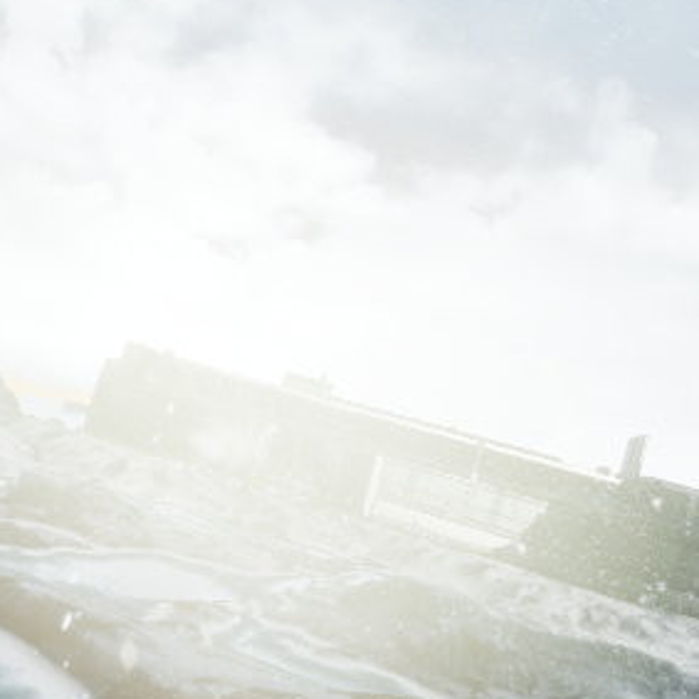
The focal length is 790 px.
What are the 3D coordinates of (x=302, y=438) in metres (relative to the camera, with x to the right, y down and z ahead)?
(-2.83, 4.88, 42.83)

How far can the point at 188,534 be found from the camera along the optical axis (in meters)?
23.5

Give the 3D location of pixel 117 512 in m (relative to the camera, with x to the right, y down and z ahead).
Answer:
(-6.85, 4.79, 22.25)

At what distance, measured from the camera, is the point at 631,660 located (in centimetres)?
1914

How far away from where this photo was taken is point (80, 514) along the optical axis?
2095 cm

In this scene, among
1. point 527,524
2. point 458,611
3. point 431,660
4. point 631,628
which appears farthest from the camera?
point 527,524

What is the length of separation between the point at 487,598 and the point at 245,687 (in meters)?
18.2

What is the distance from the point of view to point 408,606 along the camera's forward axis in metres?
19.6

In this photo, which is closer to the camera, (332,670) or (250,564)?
(332,670)

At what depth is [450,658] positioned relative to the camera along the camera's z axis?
1738 centimetres

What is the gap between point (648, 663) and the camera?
19.5 meters

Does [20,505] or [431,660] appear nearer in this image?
[431,660]

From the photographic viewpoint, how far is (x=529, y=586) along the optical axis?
96.9 feet

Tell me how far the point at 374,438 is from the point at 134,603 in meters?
29.0

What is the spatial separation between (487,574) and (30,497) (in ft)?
56.7

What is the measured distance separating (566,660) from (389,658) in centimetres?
416

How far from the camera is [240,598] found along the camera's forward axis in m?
19.5

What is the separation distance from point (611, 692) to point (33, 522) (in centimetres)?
1414

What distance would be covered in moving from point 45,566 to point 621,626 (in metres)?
20.5

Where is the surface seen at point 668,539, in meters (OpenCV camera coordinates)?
(12.25, 7.59, 33.75)

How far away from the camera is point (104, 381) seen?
37.3 metres

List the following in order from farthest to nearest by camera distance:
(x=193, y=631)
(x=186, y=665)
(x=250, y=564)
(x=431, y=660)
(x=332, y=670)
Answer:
1. (x=250, y=564)
2. (x=431, y=660)
3. (x=332, y=670)
4. (x=193, y=631)
5. (x=186, y=665)

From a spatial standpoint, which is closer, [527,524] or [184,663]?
[184,663]
